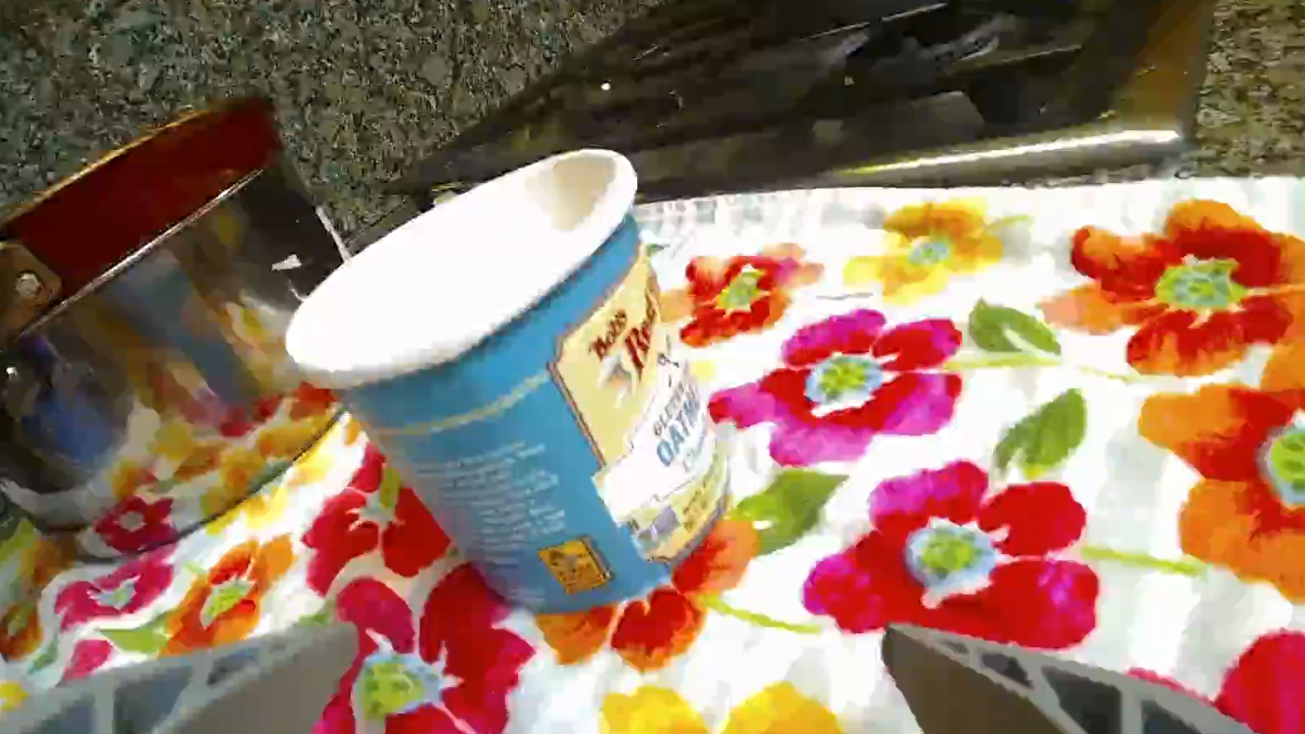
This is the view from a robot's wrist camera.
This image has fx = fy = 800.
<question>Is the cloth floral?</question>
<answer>Yes, it's printed with colorful flowers and green leaves.</answer>
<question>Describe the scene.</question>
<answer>A blue paper oatmeal cup with a white rim stands on a white cloth printed with bright flowers. A shiny metal container with a reddish inside is to its left, and a glossy black object lies behind on a speckled stone surface. Two gripper fingers show at the bottom edge.</answer>
<question>Give your best guess for how wide the upright cup near column 531, row 383 is. Roughly is fine.</question>
<answer>about 7 cm</answer>
<question>Find the distance between the upright cup near column 531, row 383 and the camera. Roughly is fine.</question>
<answer>about 15 cm</answer>
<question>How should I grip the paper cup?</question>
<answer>Close the jaws gently around its sides so the thin paper wall doesn't crush.</answer>
<question>How long is the upright cup near column 531, row 383 in actual size? Roughly is fine.</question>
<answer>about 11 cm</answer>
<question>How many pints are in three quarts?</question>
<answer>Six pints</answer>
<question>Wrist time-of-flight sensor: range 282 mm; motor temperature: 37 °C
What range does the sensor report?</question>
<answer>282 mm</answer>
